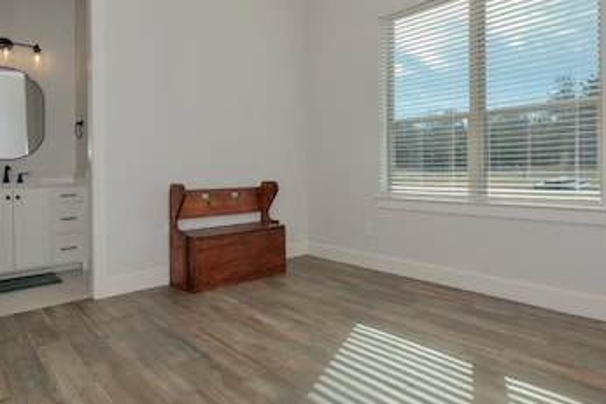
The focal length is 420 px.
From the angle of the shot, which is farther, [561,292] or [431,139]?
[431,139]

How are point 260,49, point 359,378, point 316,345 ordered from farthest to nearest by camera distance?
1. point 260,49
2. point 316,345
3. point 359,378

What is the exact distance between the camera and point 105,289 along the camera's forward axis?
3.38 m

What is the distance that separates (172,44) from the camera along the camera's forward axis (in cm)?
360

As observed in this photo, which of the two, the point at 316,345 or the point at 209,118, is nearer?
the point at 316,345

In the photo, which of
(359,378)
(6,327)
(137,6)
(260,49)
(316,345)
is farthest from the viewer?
(260,49)

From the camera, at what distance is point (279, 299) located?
319 cm

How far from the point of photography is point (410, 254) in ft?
12.0

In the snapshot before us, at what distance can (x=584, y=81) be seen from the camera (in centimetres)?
254

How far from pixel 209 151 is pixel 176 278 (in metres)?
1.17

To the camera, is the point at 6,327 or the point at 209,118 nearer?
the point at 6,327

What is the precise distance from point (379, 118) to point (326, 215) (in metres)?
1.22

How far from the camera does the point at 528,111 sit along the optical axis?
111 inches

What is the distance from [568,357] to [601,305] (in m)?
0.69

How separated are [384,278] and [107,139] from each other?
99.4 inches

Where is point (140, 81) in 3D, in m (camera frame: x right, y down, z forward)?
(-1.29, -1.00, 3.45)

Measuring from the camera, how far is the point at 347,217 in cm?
423

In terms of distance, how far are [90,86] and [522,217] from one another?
3.34 meters

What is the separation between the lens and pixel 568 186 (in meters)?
2.66

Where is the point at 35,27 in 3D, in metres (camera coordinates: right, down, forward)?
(-2.65, -1.78, 4.31)

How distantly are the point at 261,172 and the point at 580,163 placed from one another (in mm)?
2830

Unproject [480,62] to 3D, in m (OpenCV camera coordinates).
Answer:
(1.40, -1.11, 3.08)

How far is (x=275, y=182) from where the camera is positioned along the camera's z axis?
430 centimetres
